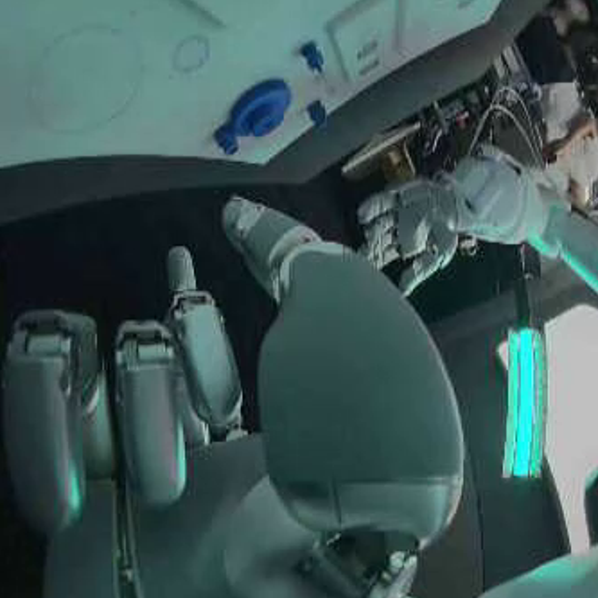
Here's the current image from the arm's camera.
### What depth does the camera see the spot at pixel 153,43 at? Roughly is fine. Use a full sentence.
The photo places the spot at pixel 153,43 at a depth of 81 millimeters.

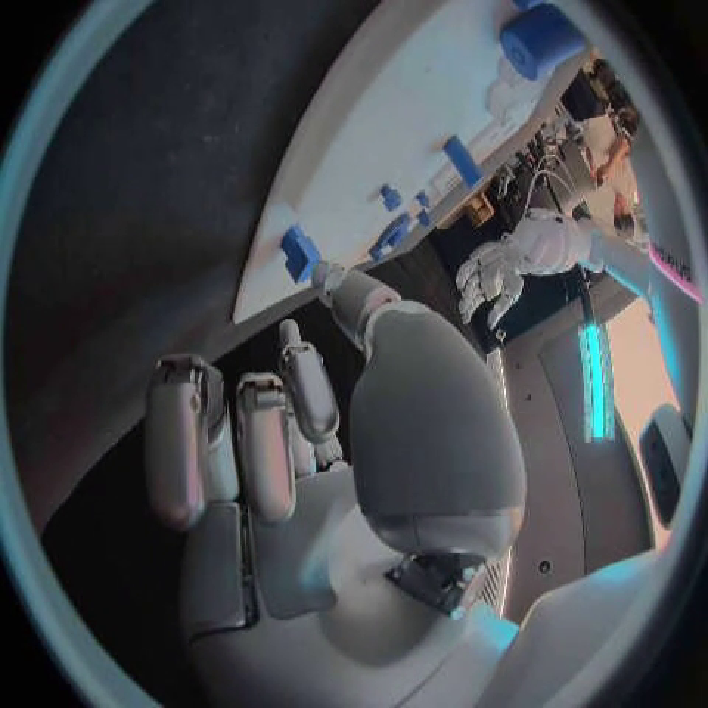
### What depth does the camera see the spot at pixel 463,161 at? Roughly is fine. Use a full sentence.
The photo places the spot at pixel 463,161 at a depth of 114 millimeters.

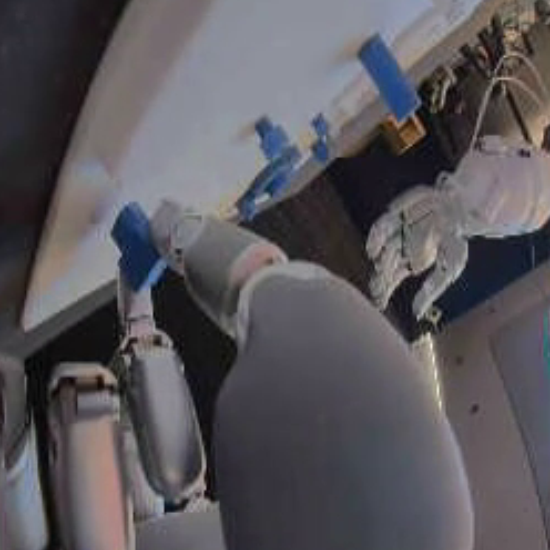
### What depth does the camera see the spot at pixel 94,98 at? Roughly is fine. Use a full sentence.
The photo places the spot at pixel 94,98 at a depth of 66 millimeters.

